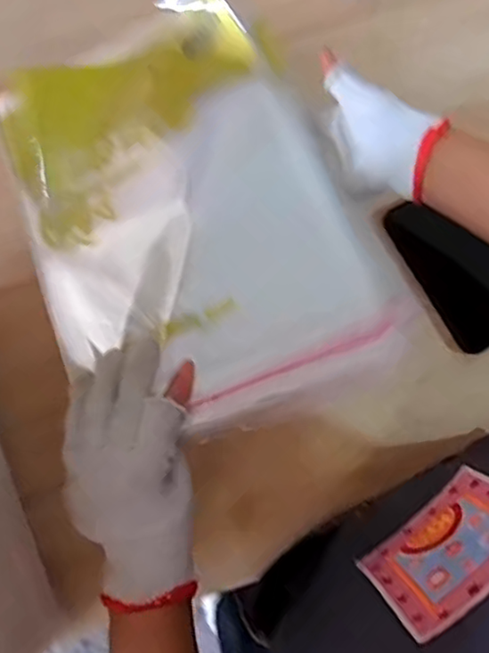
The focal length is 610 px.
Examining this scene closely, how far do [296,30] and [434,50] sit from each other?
0.149 m

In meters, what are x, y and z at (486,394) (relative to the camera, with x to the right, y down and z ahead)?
(0.213, 0.058, 0.553)

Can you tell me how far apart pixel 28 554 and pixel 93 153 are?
330 mm

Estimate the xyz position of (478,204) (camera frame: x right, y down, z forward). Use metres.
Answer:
(0.169, -0.089, 0.439)

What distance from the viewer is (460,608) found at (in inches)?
10.53

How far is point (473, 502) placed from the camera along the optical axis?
31.9 cm

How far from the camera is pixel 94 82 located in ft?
1.502

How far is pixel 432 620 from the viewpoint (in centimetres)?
27.0

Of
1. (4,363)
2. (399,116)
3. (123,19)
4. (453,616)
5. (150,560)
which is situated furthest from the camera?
(123,19)

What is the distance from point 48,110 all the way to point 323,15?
31.3 cm

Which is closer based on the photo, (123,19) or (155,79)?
(155,79)

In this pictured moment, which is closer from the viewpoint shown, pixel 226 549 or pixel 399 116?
pixel 399 116

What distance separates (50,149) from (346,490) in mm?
398

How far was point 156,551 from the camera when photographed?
15.71 inches

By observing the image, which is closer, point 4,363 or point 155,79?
point 155,79

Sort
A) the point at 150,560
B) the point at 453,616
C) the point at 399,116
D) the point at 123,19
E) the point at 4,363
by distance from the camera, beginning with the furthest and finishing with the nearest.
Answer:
the point at 123,19 > the point at 4,363 > the point at 399,116 > the point at 150,560 > the point at 453,616

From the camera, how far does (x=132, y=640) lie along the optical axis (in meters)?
0.399

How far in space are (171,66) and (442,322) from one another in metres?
0.327

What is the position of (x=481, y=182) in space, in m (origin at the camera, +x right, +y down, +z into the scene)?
(0.170, -0.105, 0.435)

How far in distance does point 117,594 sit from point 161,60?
1.273 feet

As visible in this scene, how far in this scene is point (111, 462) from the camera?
0.385 metres

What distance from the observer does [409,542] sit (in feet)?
1.074

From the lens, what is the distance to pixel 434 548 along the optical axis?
309mm
